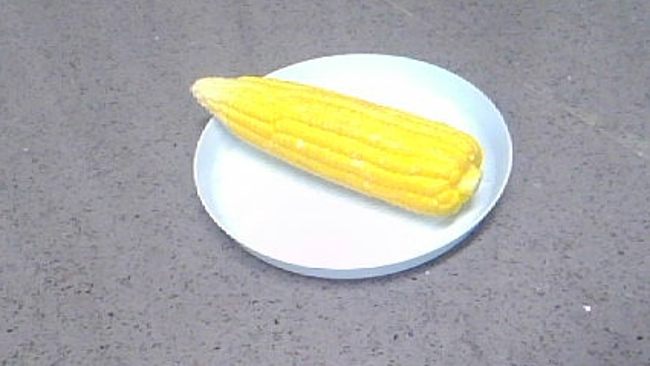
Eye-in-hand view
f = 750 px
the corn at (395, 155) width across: 4.6 centimetres
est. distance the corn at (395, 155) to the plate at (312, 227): 6.2 centimetres
